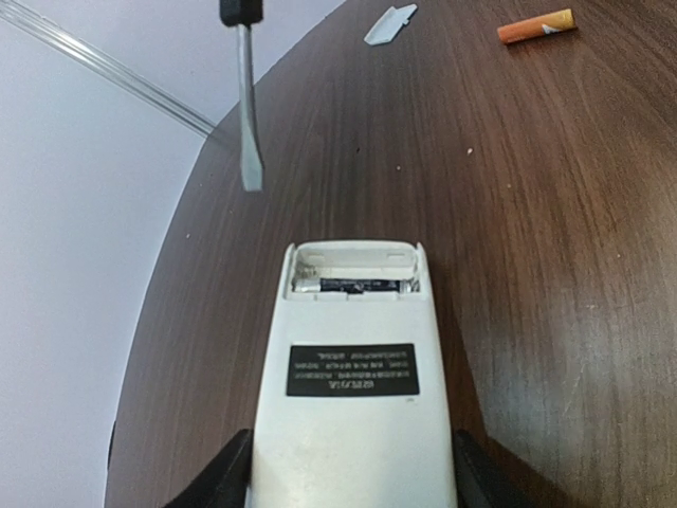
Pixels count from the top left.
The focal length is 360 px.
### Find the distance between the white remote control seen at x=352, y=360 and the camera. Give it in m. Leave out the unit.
0.099

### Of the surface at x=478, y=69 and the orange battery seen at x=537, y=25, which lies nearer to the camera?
orange battery seen at x=537, y=25

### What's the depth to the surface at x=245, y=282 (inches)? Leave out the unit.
10.0

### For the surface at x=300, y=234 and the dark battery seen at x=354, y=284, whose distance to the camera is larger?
surface at x=300, y=234

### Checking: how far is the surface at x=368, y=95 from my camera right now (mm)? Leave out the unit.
240

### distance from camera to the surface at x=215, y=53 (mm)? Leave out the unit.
575

